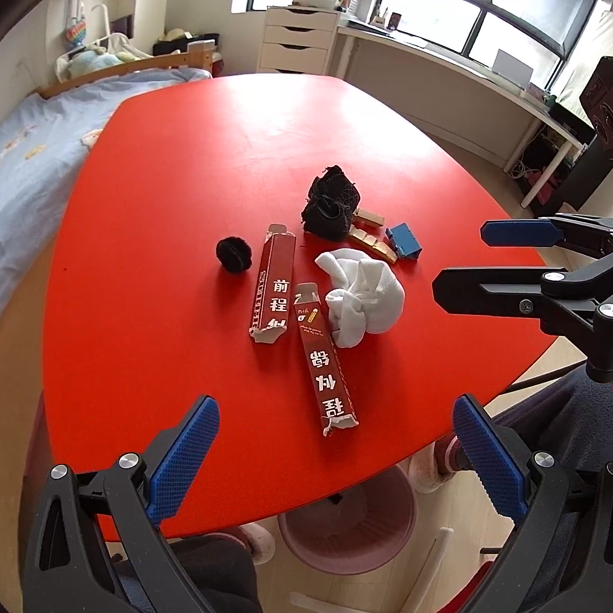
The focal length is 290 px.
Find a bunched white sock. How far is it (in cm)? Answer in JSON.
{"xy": [364, 297], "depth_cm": 16.0}
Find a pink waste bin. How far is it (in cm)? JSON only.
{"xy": [347, 524], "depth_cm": 48.3}
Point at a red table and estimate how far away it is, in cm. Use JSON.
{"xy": [154, 264], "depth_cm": 18.3}
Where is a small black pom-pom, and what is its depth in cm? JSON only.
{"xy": [234, 253], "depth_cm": 17.3}
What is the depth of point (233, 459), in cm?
13.6
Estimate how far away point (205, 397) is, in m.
0.101
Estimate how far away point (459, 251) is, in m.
0.261
